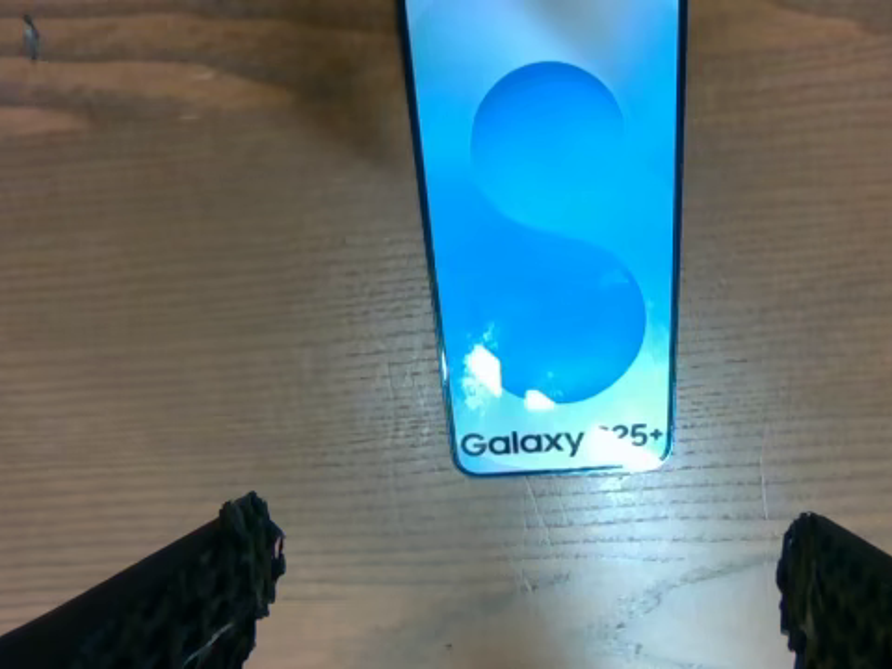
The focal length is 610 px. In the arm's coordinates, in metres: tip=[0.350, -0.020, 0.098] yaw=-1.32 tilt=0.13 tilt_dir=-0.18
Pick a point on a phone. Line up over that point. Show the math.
Phone: pixel (547, 77)
Going straight down, the gripper lands at: (508, 337)
Error right in the image: about 0.010 m
Error up in the image: about 0.075 m
Image right, in the arm's axes = (cos(yaw), sin(yaw)) = (cos(-1.32), sin(-1.32)) = (0.248, -0.969)
Image up, in the arm's axes = (-sin(yaw), cos(yaw)) = (0.969, 0.248)
Move = error right * image right + error up * image up = 0.010 * (0.248, -0.969) + 0.075 * (0.969, 0.248) = (0.075, 0.009) m
Goal = tip + move = (0.350, -0.020) + (0.075, 0.009) = (0.425, -0.011) m
Length of the move = sqrt(0.075^2 + 0.009^2) = 0.076 m
Lined up before moving (within 0.02 m)? 0.076 >= 0.02, so no
